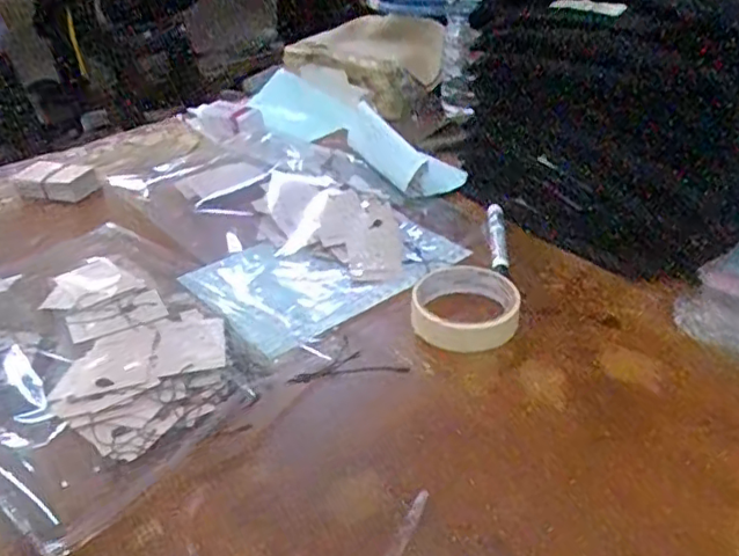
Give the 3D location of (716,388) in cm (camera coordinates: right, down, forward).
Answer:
(24.6, 7.8, 48.2)

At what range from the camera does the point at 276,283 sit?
2.015ft

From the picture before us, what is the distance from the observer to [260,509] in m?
0.422

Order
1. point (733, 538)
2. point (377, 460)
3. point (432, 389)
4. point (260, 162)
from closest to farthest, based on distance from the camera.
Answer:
point (733, 538), point (377, 460), point (432, 389), point (260, 162)

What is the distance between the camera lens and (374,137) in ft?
2.688

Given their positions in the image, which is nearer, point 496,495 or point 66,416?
point 496,495

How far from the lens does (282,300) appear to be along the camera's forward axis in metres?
0.589

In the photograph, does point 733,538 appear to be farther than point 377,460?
No

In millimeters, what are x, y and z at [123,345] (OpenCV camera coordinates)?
(-195, 54, 533)

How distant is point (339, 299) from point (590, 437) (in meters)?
0.238

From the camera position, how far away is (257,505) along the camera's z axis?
0.424 meters

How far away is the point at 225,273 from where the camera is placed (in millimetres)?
635

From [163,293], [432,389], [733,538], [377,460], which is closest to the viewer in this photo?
[733,538]

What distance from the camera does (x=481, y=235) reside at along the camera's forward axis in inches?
26.23

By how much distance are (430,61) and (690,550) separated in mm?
684

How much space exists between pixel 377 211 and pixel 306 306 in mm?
147

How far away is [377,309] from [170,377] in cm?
18.2

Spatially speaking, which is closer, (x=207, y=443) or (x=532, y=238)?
(x=207, y=443)

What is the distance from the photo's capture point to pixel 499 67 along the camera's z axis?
25.64 inches

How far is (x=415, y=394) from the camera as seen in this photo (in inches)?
19.84

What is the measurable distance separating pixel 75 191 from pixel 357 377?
455 mm

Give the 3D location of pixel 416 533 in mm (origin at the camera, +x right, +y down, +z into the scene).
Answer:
(28, 152, 403)

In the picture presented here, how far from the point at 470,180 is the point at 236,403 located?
38.0cm
